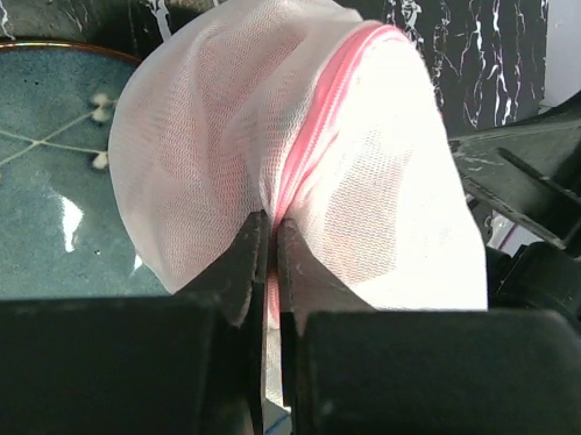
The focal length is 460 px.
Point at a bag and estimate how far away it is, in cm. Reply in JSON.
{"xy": [287, 105], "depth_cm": 13.0}
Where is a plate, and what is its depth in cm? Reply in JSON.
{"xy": [15, 220], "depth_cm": 21.2}
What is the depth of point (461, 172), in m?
0.227
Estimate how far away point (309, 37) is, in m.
0.144
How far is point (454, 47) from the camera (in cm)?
42.4
